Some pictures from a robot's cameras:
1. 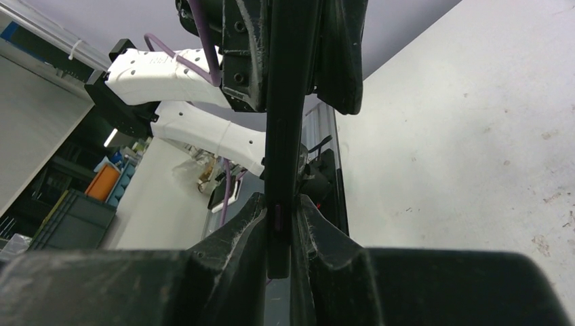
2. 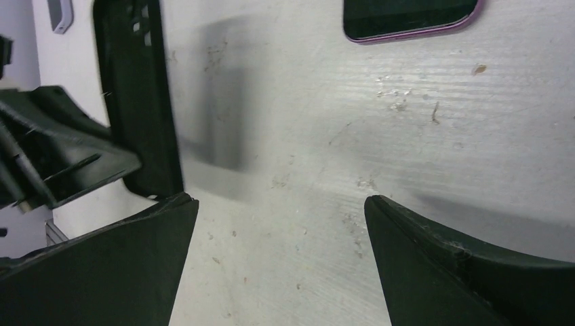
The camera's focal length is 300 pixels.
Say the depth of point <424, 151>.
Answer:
16.1 centimeters
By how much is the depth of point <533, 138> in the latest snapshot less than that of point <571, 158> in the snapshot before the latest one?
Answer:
16.4 centimeters
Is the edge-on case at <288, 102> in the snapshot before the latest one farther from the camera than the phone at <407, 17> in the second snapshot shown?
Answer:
nope
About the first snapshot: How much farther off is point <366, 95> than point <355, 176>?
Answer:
10.6 centimeters
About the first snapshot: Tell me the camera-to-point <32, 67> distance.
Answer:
292.8 centimeters
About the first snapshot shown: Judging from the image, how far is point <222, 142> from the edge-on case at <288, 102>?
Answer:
40.1 centimeters
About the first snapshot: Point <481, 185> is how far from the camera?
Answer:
35.3 centimeters
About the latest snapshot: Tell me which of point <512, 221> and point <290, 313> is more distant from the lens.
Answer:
point <290, 313>
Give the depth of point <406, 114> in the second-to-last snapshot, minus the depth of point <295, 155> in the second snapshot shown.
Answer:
29.9 centimeters
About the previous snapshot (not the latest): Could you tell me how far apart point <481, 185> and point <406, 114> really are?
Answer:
19.9 centimeters
